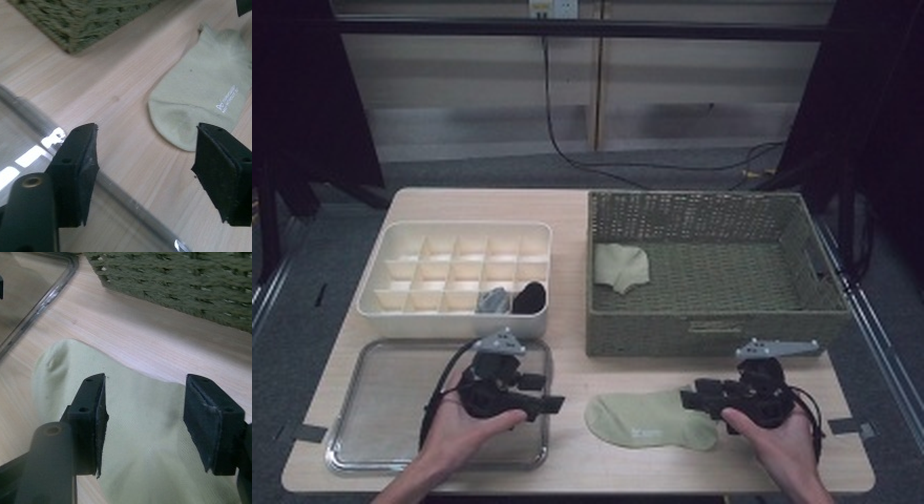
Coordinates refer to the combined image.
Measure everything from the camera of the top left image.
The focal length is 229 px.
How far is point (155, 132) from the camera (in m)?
0.177
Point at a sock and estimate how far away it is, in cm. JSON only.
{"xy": [211, 99], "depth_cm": 21.7}
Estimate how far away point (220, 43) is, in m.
0.262
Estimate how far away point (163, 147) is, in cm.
17.4
